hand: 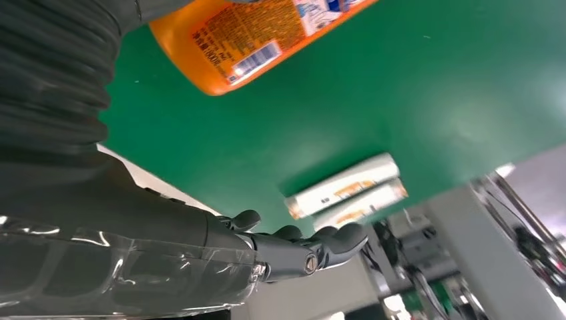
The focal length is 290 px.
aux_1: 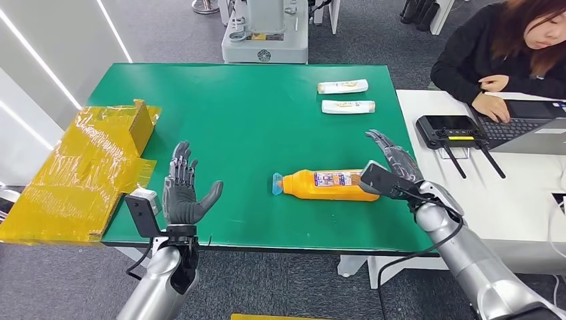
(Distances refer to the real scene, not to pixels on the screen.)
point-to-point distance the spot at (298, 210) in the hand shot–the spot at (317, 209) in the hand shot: 1.2 inches
